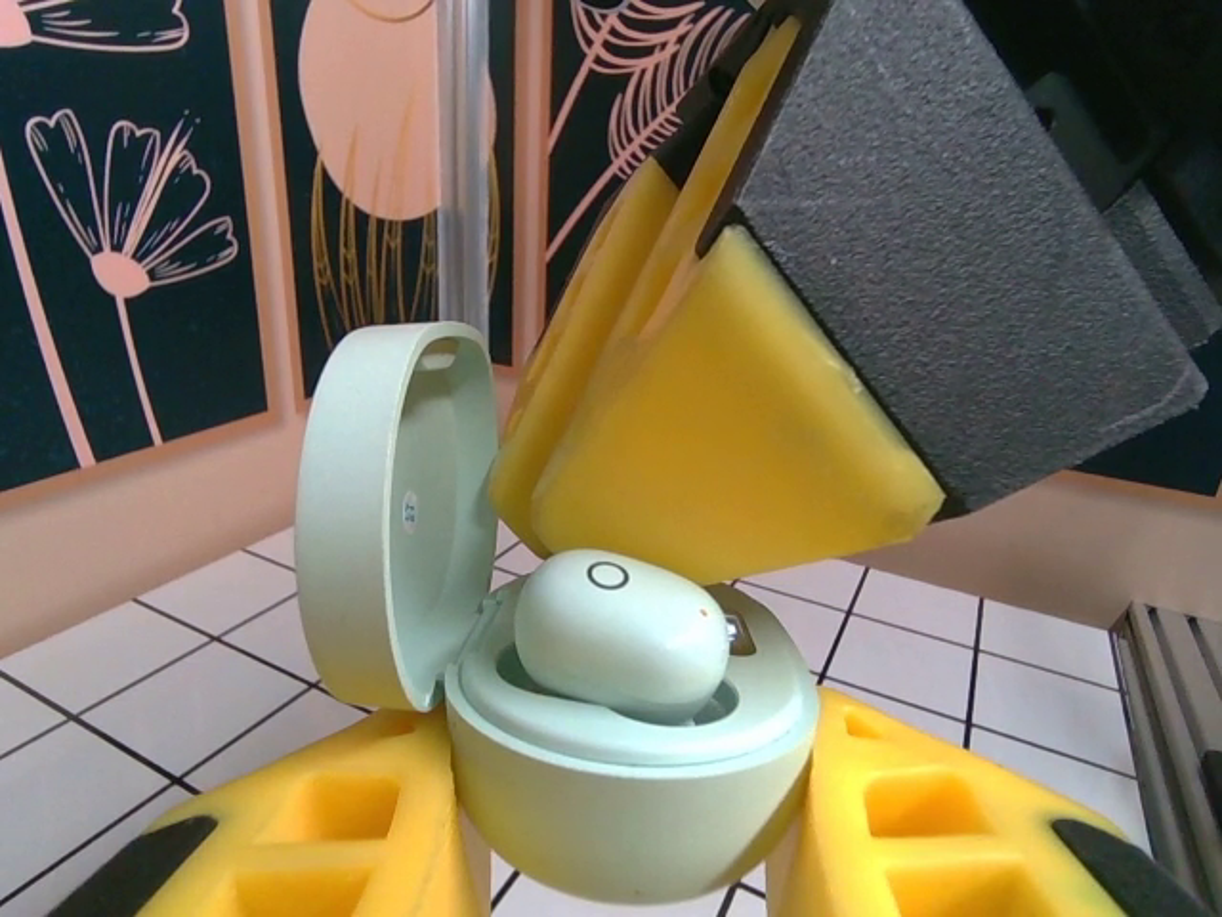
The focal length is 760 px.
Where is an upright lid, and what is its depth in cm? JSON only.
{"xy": [373, 518], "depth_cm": 7.5}
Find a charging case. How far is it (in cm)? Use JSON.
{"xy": [631, 791], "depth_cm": 6.9}
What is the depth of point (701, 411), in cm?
7.1
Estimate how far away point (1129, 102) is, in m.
0.08
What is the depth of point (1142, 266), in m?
0.08
